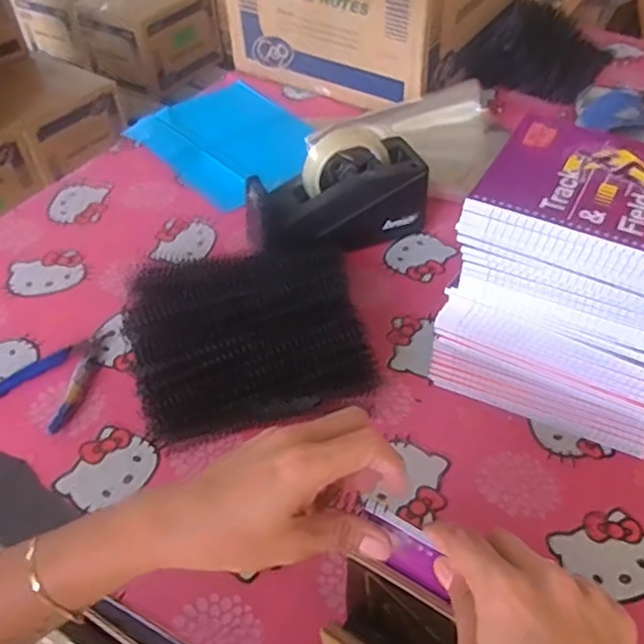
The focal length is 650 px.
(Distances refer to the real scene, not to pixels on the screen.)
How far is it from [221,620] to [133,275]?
38.9 centimetres

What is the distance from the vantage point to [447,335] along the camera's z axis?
22.65 inches

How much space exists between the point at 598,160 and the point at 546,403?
213 millimetres

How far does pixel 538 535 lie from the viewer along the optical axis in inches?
20.00

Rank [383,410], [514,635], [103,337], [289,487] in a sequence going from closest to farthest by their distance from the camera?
1. [514,635]
2. [289,487]
3. [383,410]
4. [103,337]

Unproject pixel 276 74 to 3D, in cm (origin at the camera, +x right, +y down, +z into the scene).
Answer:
(-7.0, -39.5, 105.3)

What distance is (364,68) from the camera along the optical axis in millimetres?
965

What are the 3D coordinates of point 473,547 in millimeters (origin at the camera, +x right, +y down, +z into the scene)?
(75, 111, 312)

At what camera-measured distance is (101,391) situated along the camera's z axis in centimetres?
62.6

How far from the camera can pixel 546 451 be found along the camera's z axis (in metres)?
0.56

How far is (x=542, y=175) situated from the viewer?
0.49 meters

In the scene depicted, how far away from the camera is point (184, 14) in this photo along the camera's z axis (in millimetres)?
2673

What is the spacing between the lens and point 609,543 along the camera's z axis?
50.2 cm

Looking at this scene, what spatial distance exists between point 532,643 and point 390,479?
11.7 centimetres

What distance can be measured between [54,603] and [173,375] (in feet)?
0.83

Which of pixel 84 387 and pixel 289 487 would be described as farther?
pixel 84 387

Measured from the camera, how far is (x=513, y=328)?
1.761 feet

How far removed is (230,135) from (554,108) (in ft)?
1.63

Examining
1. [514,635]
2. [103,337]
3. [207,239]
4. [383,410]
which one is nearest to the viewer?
[514,635]

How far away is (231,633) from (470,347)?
0.30 meters

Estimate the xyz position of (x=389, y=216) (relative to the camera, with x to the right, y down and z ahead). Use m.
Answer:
(0.079, -0.121, 0.746)

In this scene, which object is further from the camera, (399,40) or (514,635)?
(399,40)
